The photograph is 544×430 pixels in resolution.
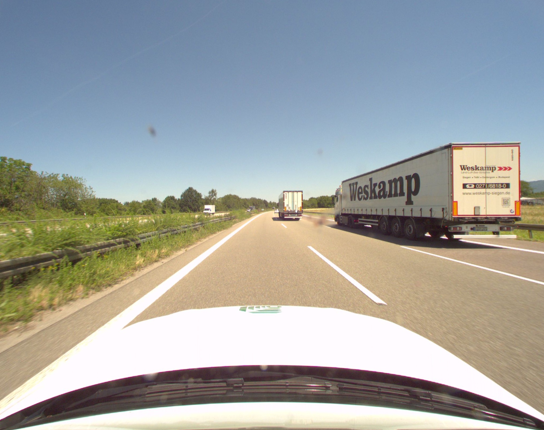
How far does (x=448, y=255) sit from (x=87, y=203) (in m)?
50.4

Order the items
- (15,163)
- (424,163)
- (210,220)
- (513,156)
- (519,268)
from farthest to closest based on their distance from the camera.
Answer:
(15,163) → (210,220) → (424,163) → (513,156) → (519,268)

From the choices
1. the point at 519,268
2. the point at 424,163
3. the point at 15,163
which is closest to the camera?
the point at 519,268

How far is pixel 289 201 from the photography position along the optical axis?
33896 mm

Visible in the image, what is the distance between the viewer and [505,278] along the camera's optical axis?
19.3 feet

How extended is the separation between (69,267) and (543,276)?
1010 cm

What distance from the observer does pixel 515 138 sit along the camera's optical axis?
9.27 m

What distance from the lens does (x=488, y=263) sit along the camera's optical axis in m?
7.48

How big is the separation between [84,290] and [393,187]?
14655 millimetres

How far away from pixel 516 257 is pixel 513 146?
12.2 ft

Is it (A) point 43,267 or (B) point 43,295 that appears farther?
(A) point 43,267

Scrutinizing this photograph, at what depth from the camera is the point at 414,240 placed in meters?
12.7

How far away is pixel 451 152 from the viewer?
10.2m

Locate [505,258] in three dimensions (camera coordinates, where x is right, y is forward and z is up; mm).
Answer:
(6938, 8211, -1282)

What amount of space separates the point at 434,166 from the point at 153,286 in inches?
455

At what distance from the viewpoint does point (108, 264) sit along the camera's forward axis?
17.1 feet

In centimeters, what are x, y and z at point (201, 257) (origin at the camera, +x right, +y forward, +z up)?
(-231, 831, -134)

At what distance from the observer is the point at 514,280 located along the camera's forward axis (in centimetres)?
573

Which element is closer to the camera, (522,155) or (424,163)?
(522,155)

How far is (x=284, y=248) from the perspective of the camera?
402 inches

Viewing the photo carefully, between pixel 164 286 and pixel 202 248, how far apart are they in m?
5.20

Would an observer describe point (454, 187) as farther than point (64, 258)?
Yes

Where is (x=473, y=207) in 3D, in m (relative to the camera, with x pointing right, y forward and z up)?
(6.85, 9.29, 0.26)
